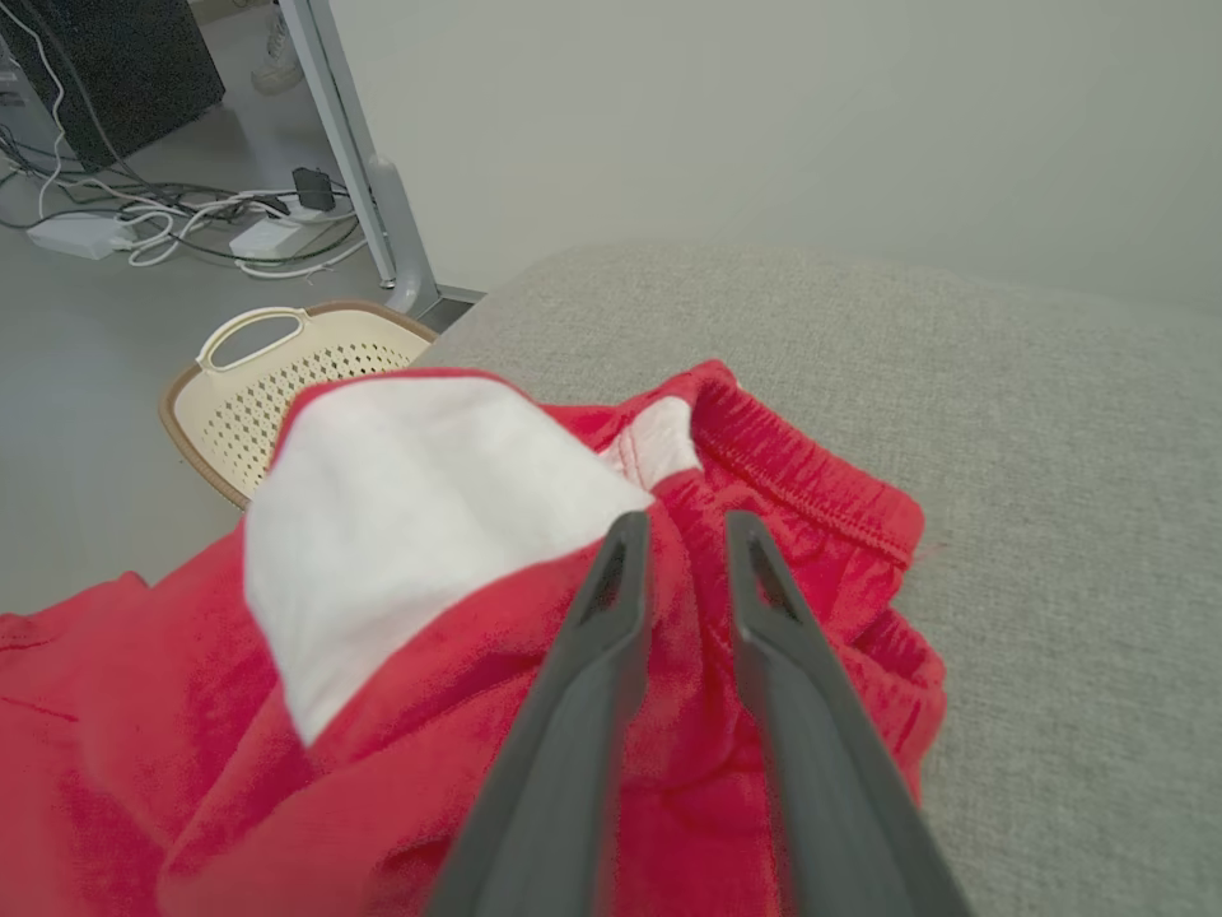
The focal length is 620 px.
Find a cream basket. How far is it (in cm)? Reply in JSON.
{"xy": [269, 369], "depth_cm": 64.9}
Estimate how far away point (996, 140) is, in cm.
51.2
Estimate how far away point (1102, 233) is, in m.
0.536
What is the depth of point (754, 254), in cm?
33.1
